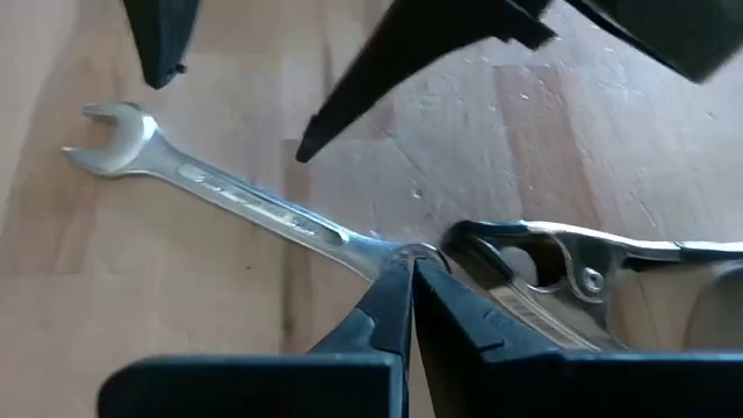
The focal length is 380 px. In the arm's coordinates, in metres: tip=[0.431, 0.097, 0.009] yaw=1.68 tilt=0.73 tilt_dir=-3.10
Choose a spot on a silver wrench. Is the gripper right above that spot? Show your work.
Silver wrench: at (231, 191)
Going straight down, the gripper lands at: (406, 285)
Error right in the picture: about -0.062 m
Error up in the picture: about 0.032 m
Picture right, in the arm's axes = (cos(yaw), sin(yaw)) = (cos(1.68), sin(1.68)) = (-0.109, 0.994)
Picture up, in the arm's axes = (-sin(yaw), cos(yaw)) = (-0.994, -0.109)
Move = error right * picture right + error up * picture up = -0.062 * (-0.109, 0.994) + 0.032 * (-0.994, -0.109) = (-0.025, -0.065) m
Goal = tip + move = (0.431, 0.097) + (-0.025, -0.065) = (0.406, 0.032) m
Distance to move = sqrt((-0.025)^2 + (-0.065)^2) = 0.070 m
Lined up (within 0.02 m)? 0.070 >= 0.02, so no
